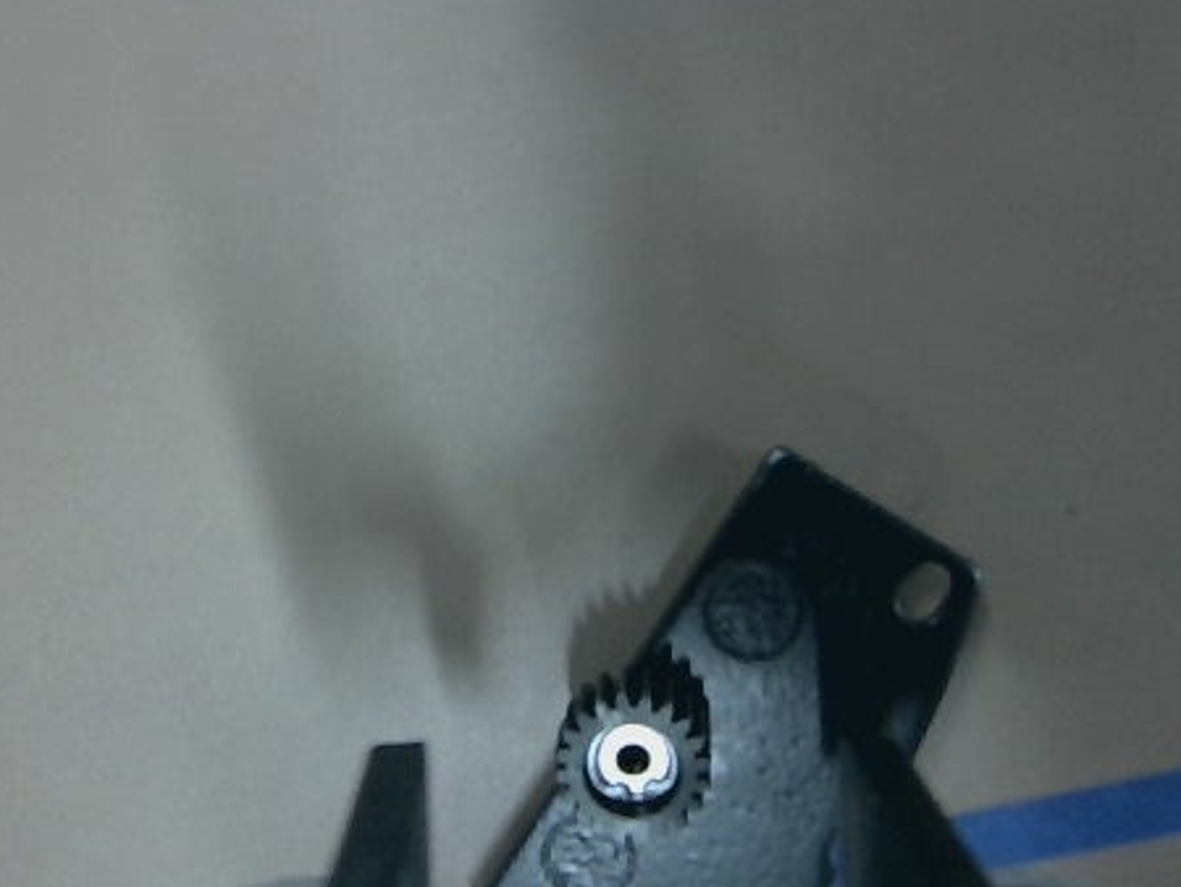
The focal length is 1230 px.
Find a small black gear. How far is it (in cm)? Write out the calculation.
Position in the image: (631, 757)
Edges: (633, 665), (633, 822)
Size in pixels = 822 - 665 = 157 px
True size ≈ 2.4 cm
Depth = focal length * true size / size in pixels = 1230 * 2.4 / 157 = 18.8 cm
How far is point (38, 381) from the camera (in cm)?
19.6
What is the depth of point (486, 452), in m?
0.19
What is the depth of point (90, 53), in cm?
18.7
